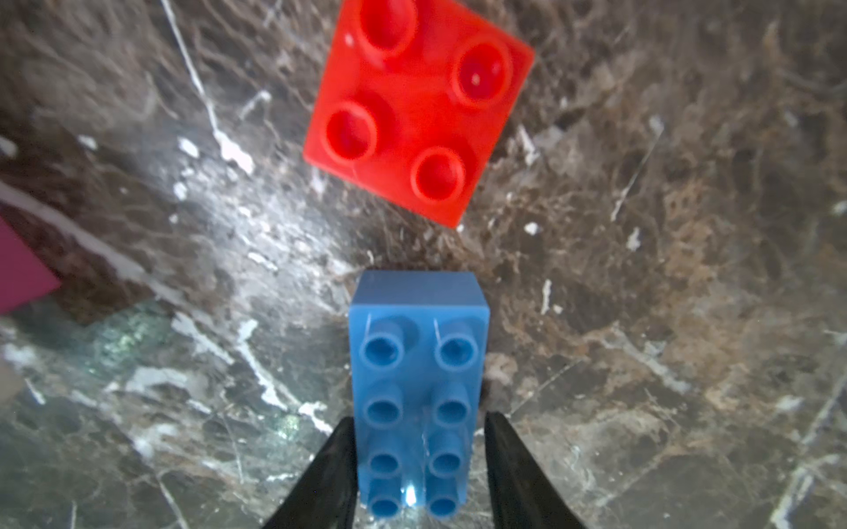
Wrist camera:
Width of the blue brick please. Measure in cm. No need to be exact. 3
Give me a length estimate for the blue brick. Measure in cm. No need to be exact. 6
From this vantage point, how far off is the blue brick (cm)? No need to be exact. 7
